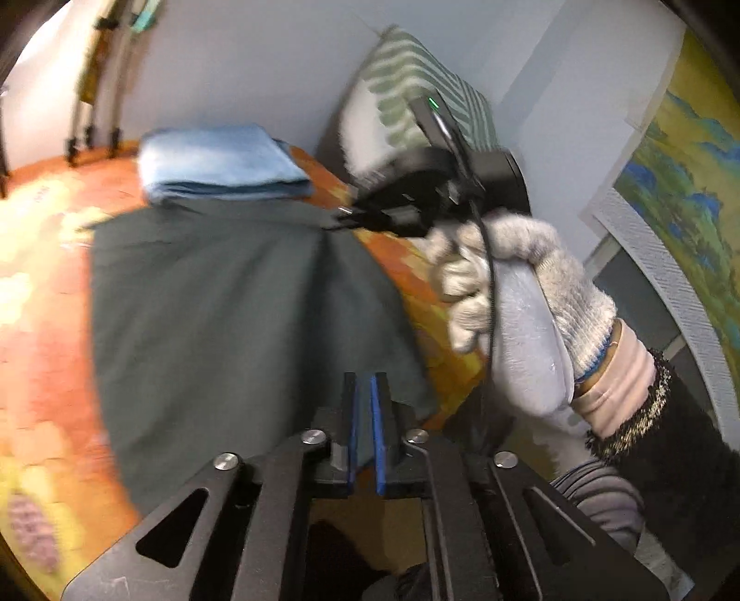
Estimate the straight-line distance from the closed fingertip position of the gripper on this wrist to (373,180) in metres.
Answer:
0.109

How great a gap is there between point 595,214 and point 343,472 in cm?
110.1

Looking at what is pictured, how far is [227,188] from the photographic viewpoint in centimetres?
30.2

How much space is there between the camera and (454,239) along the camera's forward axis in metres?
0.173

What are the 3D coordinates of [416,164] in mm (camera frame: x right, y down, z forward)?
(26, -73, 132)

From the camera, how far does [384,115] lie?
48.8 centimetres

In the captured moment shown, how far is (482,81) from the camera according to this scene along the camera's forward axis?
2.104 ft

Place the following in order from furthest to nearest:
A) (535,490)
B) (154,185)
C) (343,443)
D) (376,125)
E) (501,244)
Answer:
1. (376,125)
2. (154,185)
3. (501,244)
4. (343,443)
5. (535,490)

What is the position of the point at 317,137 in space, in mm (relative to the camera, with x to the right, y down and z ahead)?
(-119, -413, 602)

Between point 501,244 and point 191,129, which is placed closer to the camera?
point 501,244

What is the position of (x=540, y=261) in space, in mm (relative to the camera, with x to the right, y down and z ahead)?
(107, -27, 149)

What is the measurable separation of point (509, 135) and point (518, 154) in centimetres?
8.1

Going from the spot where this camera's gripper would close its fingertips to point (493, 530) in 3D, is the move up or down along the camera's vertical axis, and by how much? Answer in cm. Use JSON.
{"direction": "down", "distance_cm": 1.9}

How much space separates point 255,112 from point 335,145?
0.254m

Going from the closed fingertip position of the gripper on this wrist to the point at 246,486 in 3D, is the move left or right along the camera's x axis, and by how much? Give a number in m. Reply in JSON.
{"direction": "left", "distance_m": 0.031}

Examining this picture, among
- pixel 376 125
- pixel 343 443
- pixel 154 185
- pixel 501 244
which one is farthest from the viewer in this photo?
pixel 376 125

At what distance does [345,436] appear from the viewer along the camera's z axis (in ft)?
0.261

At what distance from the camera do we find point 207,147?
1.121ft

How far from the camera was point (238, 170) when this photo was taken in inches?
13.29

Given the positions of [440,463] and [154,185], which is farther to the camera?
[154,185]

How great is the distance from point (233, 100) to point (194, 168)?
231 millimetres

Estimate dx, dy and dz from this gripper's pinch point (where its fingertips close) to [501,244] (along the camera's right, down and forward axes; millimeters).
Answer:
(76, -70, 15)

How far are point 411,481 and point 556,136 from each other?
44.11 inches

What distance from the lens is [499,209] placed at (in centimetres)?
17.0

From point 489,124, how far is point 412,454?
0.957m

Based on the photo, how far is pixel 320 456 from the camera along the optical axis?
7.2 centimetres

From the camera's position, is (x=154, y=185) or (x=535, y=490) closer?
(x=535, y=490)
